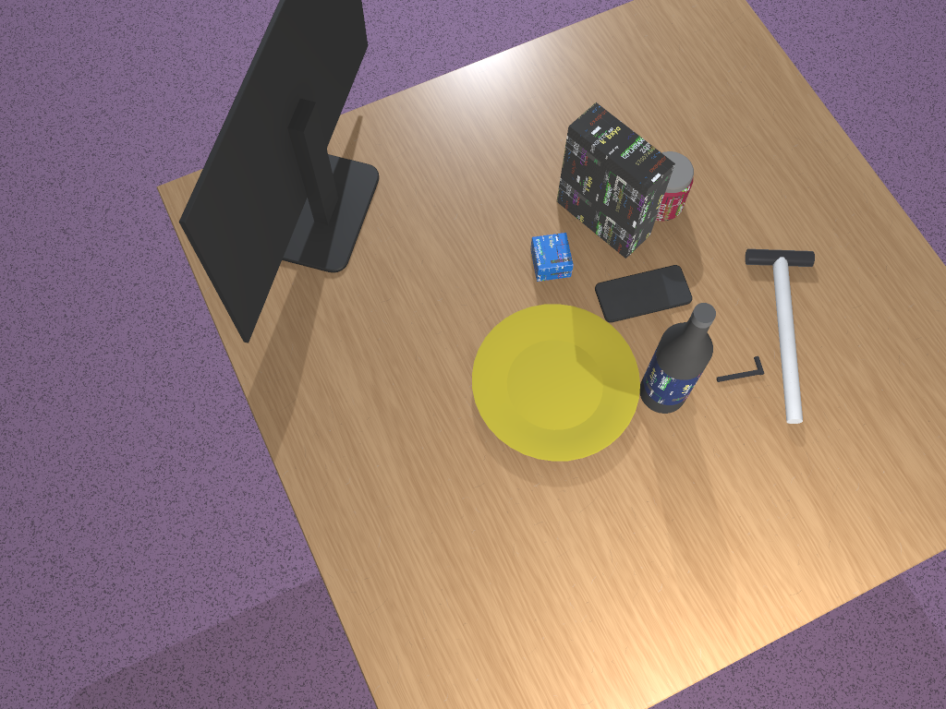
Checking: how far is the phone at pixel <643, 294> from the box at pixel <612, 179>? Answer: 0.22 m
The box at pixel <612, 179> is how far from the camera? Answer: 1.52 m
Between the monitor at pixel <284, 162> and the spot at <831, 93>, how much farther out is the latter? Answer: 1.24 m
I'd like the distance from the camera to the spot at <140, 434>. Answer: 2.31 m
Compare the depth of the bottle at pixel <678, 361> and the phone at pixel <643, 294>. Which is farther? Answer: the phone
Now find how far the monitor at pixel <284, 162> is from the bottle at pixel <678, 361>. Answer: 0.65 m
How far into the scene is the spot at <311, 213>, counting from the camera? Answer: 1.69 m
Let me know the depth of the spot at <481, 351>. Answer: 1.58 m
